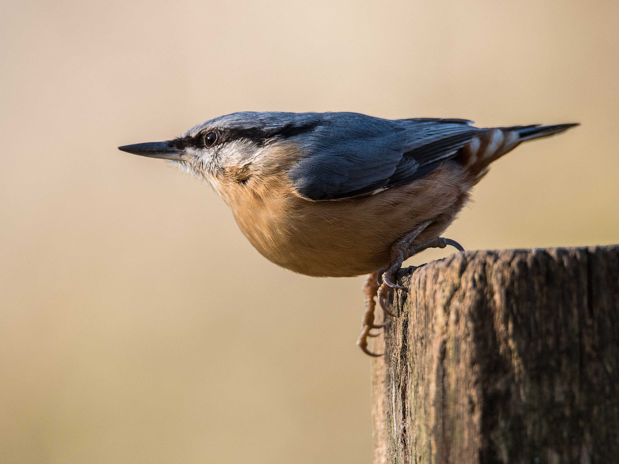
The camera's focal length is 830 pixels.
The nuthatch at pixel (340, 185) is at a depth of 0.243 m.
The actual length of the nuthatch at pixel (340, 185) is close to 0.137 m.
